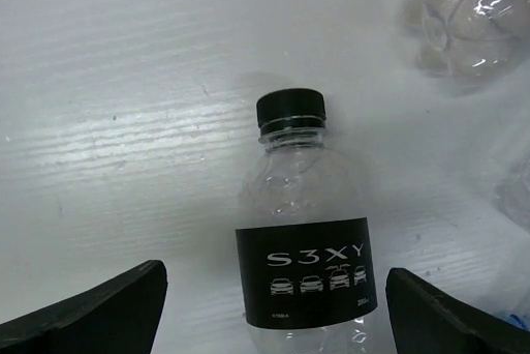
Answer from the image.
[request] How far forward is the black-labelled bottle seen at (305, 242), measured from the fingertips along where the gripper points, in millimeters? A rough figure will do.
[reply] 17 millimeters.
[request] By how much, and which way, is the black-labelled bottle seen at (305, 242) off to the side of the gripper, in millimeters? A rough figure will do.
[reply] Right by 12 millimeters.
